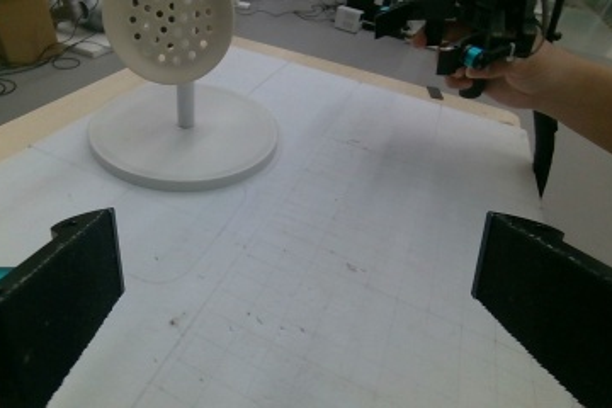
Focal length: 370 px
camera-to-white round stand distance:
39.2 cm
